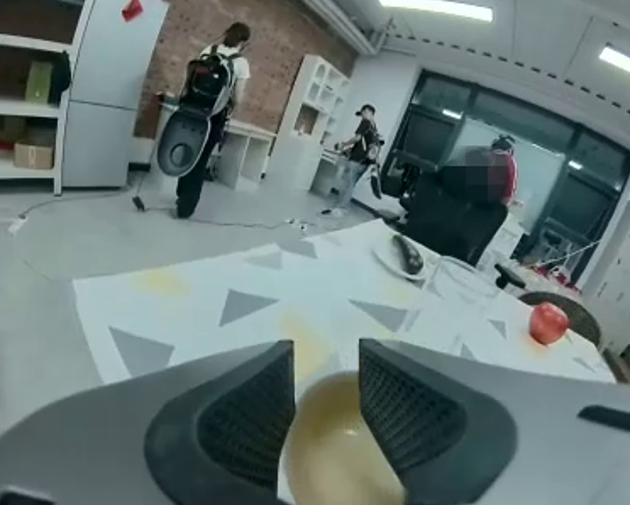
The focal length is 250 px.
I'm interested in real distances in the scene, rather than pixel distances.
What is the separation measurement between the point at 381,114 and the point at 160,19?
3451 mm

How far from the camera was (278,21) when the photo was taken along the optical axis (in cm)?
237.7

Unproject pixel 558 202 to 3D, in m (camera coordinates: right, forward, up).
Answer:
(3.563, 2.800, 0.628)

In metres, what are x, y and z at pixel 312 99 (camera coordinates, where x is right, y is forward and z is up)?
(-0.055, 3.213, 2.159)

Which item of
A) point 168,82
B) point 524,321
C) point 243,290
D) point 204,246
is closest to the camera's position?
point 243,290

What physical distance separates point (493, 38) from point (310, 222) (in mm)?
3310

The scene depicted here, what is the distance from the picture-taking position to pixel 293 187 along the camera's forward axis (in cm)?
346.7

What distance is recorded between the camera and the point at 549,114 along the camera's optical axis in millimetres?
2572

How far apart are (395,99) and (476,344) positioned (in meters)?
4.320

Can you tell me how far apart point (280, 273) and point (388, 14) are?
417.8 centimetres

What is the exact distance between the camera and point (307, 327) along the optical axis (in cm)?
27.5

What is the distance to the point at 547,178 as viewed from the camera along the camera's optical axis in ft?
9.242

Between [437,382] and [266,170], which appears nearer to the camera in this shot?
[437,382]

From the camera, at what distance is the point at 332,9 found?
7.742ft

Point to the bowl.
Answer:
(341, 487)

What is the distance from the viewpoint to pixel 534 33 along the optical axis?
5.190 feet

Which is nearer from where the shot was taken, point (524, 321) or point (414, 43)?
point (524, 321)

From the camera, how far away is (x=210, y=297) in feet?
0.856
